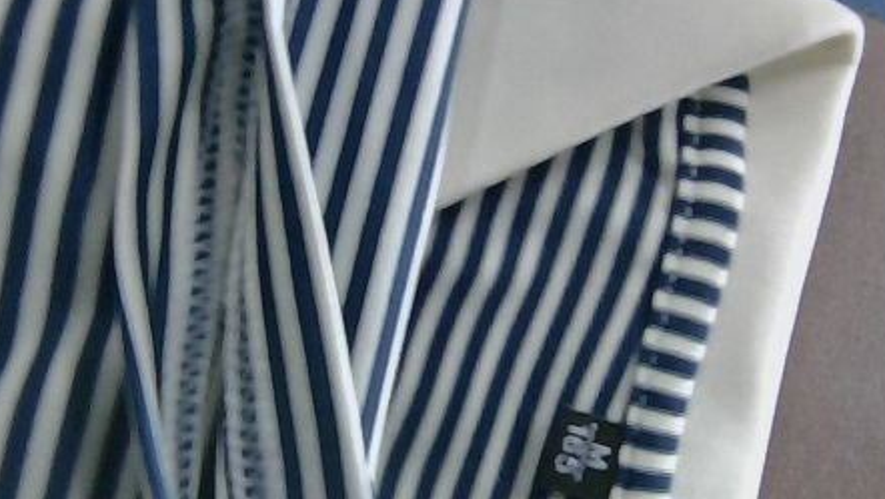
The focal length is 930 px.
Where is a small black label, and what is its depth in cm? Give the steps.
Pixel: (579, 449)
Edge pixels: (568, 495), (594, 417)
Size in pixels = √((594 − 568)² + (495 − 417)²) = 82 px
Physical size ≈ 1.4 cm
Depth = focal length × physical size ÷ size in pixels = 930 × 1.4 ÷ 82 = 15.9 cm
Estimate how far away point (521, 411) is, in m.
0.156
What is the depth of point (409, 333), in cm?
15.5
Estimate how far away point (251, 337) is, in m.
0.133
